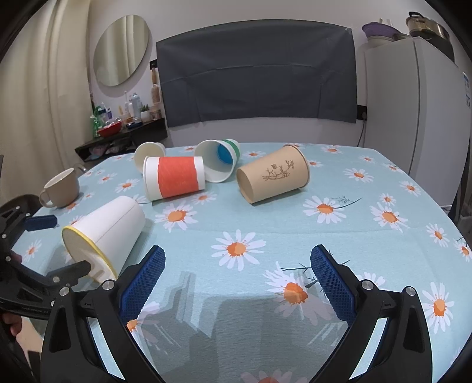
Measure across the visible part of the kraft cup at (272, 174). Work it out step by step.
Actual span ≈ 5.5 cm
Edges: (266, 155), (279, 194)
Span in the image = sqrt((279 - 266)^2 + (194 - 155)^2) = 41 px
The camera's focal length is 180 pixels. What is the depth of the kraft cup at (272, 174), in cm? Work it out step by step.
Depth = focal length * actual span / span in the image = 180 * 5.5 / 41 = 24.1 cm
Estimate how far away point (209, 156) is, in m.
0.340
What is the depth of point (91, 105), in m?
0.962
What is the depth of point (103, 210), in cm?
15.4
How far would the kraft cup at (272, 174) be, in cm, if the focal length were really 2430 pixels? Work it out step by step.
Depth = focal length * actual span / span in the image = 2430 * 5.5 / 41 = 326.0 cm
